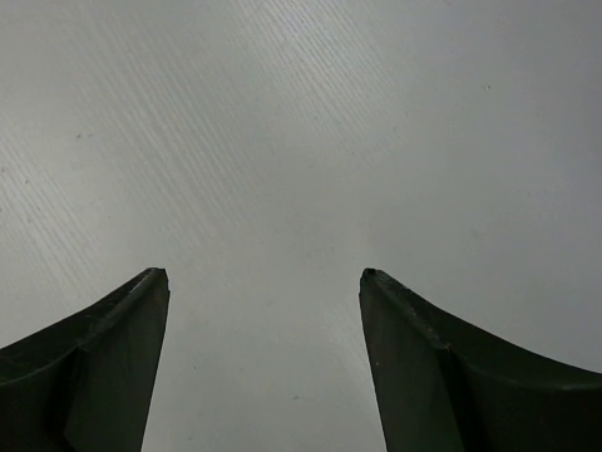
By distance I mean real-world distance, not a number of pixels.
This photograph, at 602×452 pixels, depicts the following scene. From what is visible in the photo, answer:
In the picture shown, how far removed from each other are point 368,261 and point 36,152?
0.692ft

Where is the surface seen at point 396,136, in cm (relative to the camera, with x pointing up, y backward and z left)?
(5.2, -29.0, -5.5)

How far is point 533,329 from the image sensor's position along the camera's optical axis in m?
0.294

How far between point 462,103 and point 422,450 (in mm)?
237

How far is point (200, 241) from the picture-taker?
292mm

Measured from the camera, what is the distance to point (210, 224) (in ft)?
0.955

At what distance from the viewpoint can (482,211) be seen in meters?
0.292

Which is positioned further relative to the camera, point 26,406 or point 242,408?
point 242,408

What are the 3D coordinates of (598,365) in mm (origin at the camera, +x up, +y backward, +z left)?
(-79, -295, -169)

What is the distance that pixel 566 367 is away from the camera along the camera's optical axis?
79 mm

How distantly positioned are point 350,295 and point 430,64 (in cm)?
14.2

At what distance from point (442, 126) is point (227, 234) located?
0.457 ft

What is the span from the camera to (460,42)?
28.8 cm

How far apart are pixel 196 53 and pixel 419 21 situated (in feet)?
0.433

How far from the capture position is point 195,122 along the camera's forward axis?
28.9cm

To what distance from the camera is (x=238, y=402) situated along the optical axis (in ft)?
0.968

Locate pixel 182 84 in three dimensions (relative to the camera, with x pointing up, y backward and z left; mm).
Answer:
(84, -288, 71)

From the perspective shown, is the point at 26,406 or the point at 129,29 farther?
the point at 129,29

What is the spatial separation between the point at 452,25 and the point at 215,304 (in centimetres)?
21.3

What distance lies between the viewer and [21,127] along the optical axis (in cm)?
28.8
